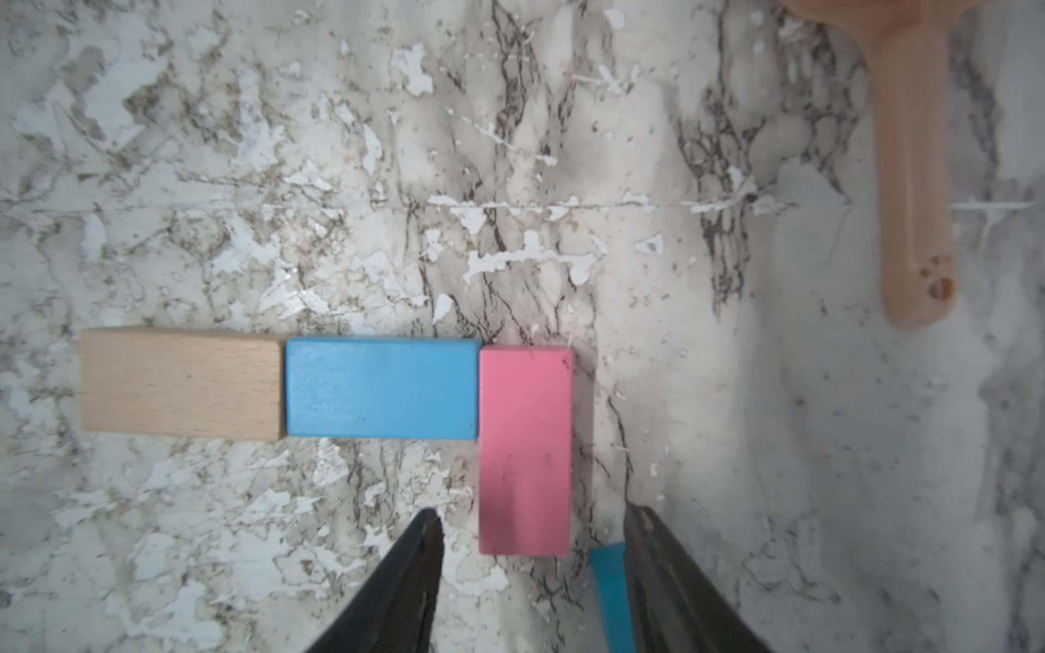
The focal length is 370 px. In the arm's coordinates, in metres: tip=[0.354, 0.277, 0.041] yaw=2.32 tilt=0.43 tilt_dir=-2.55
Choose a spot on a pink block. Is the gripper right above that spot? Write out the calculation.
Pink block: at (524, 375)
Where the gripper would land: (523, 498)
Gap right in the image ≈ 0.000 m
Gap up in the image ≈ 0.035 m
Image right, in the arm's axes = (cos(yaw), sin(yaw)) = (cos(2.32), sin(2.32)) = (-0.681, 0.732)
Image up, in the arm's axes = (-sin(yaw), cos(yaw)) = (-0.732, -0.681)
Move = gap right × image right + gap up × image up = 0.000 × (-0.681, 0.732) + 0.035 × (-0.732, -0.681) = (-0.026, -0.024) m
Target = tip + move = (0.354, 0.277) + (-0.026, -0.024) = (0.328, 0.253) m
Length of the move = √((-0.026)² + (-0.024)²) = 0.035 m
Lined up (within 0.02 m)? 0.035 ≥ 0.02, so no
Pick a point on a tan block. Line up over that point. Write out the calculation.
Tan block: at (165, 382)
Where the gripper would land: (523, 498)
Gap right in the image ≈ -0.107 m
Gap up in the image ≈ 0.032 m
Image right, in the arm's axes = (cos(yaw), sin(yaw)) = (cos(2.32), sin(2.32)) = (-0.681, 0.732)
Image up, in the arm's axes = (-sin(yaw), cos(yaw)) = (-0.732, -0.681)
Move = gap right × image right + gap up × image up = -0.107 × (-0.681, 0.732) + 0.032 × (-0.732, -0.681) = (0.049, -0.100) m
Target = tip + move = (0.354, 0.277) + (0.049, -0.100) = (0.403, 0.177) m
Length of the move = √(0.049² + (-0.100)²) = 0.111 m
Already lined up (within 0.02 m)? 0.111 ≥ 0.02, so no
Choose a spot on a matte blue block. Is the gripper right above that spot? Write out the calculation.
Matte blue block: at (364, 386)
Where the gripper would land: (523, 498)
Gap right in the image ≈ -0.049 m
Gap up in the image ≈ 0.031 m
Image right, in the arm's axes = (cos(yaw), sin(yaw)) = (cos(2.32), sin(2.32)) = (-0.681, 0.732)
Image up, in the arm's axes = (-sin(yaw), cos(yaw)) = (-0.732, -0.681)
Move = gap right × image right + gap up × image up = -0.049 × (-0.681, 0.732) + 0.031 × (-0.732, -0.681) = (0.011, -0.057) m
Target = tip + move = (0.354, 0.277) + (0.011, -0.057) = (0.365, 0.220) m
Length of the move = √(0.011² + (-0.057)²) = 0.058 m
Lined up (within 0.02 m)? 0.058 ≥ 0.02, so no
